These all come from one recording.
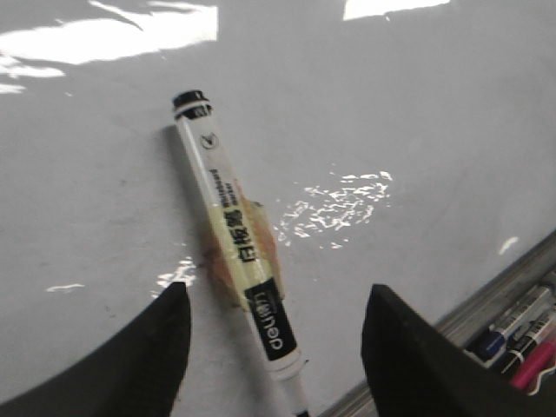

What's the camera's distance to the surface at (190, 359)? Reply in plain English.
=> It's about 0.167 m away.
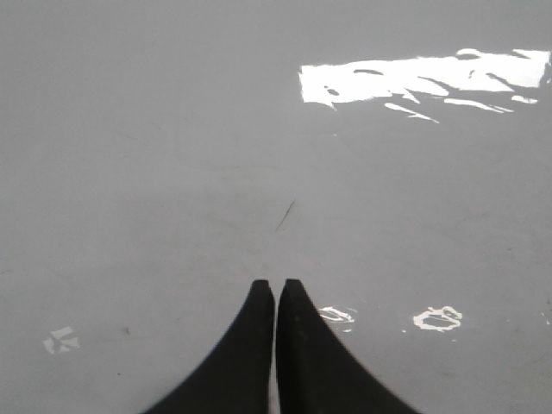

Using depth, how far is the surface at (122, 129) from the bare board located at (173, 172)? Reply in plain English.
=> 0.033 m or so.
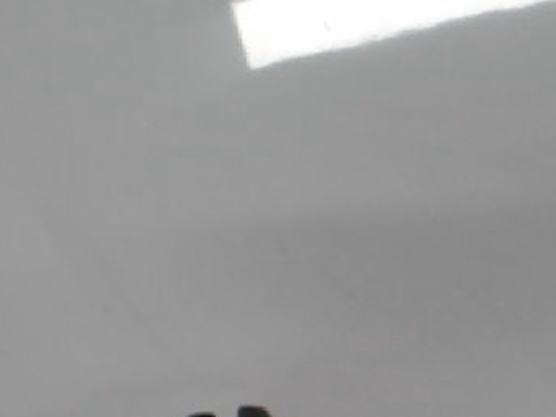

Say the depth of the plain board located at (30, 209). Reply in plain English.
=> Close to 0.205 m.
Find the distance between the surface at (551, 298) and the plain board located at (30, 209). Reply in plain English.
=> That's roughly 0.129 m.
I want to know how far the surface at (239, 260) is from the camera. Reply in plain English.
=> Depth: 0.187 m.
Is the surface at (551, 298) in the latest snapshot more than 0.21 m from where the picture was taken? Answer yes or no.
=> No.
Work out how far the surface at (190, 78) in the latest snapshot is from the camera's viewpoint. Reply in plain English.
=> Maybe 0.204 m.
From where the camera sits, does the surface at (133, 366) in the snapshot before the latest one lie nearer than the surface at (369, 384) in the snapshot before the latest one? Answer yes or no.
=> No.
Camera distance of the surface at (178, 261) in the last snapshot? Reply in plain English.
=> 0.190 m.
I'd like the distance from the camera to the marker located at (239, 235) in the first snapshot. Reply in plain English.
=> Close to 0.163 m.
